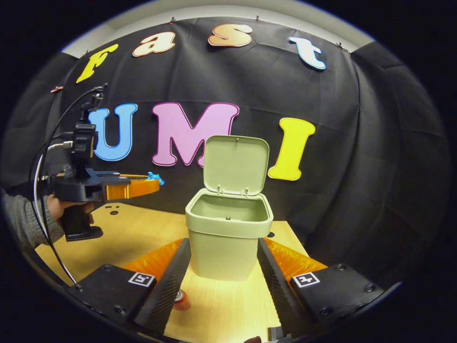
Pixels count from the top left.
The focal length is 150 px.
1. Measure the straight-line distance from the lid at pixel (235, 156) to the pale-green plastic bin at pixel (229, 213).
23.2 centimetres
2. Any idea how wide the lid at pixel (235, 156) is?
19.4 centimetres
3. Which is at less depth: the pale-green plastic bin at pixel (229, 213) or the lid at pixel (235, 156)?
the lid
